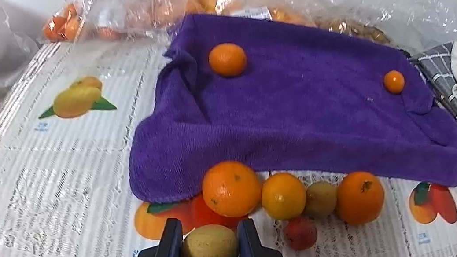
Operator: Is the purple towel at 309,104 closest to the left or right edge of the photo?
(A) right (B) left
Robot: (A)
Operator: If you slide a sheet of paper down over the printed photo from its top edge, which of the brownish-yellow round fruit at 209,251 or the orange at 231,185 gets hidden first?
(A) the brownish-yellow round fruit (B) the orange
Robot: (B)
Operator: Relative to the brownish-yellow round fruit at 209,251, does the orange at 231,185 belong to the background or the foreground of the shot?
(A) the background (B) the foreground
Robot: (A)
